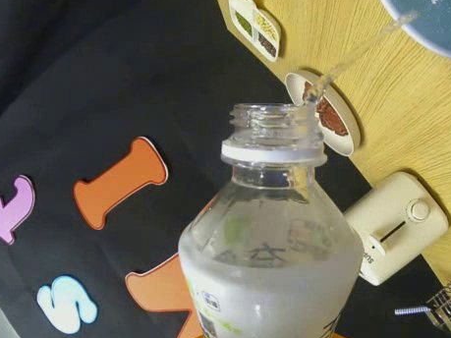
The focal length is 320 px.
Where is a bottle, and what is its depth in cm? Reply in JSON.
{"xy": [270, 248], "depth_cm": 8.7}
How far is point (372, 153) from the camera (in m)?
0.526
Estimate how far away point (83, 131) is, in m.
0.823
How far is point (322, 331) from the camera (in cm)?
9.8
